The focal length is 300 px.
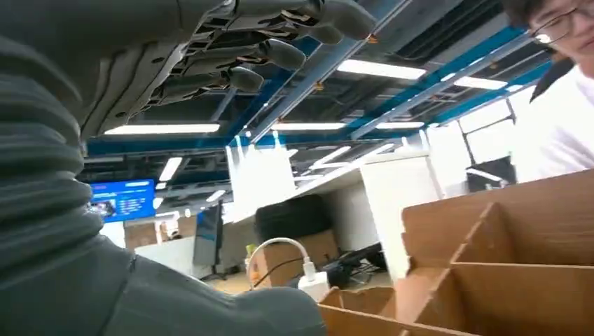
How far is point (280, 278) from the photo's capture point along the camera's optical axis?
0.802 metres

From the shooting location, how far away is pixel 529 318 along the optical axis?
0.148m

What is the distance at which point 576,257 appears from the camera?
186 millimetres

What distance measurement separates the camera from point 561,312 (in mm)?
137

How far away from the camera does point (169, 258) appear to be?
1386mm

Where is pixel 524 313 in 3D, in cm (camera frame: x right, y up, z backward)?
(11.0, -7.1, -15.0)

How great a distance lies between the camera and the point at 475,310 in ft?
0.564

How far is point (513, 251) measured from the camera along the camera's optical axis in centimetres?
21.6

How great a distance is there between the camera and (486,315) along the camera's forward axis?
167 mm

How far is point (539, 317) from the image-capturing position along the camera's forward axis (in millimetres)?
144
